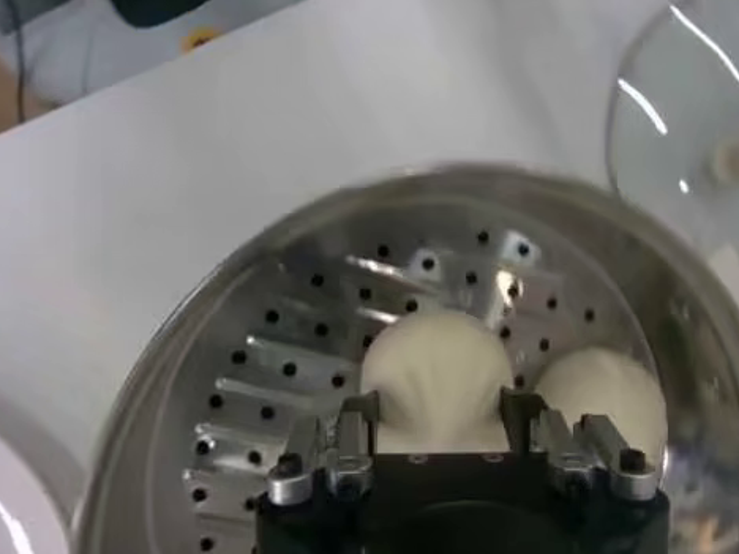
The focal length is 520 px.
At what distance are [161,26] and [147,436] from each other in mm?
817

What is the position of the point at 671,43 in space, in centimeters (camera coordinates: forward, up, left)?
(44.6, 21.2, -27.4)

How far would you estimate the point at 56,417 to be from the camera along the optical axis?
1.253 feet

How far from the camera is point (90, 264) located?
15.07 inches

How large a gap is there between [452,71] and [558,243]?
21.0 cm

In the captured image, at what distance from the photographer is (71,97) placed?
0.877 metres

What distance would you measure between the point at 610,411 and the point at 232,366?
0.188 meters

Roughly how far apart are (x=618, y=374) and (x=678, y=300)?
0.157 feet

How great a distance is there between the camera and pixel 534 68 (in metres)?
0.429

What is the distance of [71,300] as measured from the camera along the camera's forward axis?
0.381m

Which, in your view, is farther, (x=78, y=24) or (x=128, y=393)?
(x=78, y=24)

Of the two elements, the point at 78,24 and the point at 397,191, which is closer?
the point at 397,191

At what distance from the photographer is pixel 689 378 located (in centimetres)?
26.4

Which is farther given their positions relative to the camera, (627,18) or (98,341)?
(627,18)

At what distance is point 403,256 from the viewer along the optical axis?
0.879 feet

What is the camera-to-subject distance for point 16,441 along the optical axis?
379mm

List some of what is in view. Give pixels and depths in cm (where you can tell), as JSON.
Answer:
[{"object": "perforated tray", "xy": [266, 389], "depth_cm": 25.9}, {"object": "baozi", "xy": [439, 373]}]

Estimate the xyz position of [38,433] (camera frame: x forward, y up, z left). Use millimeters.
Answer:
(381, -109, 229)
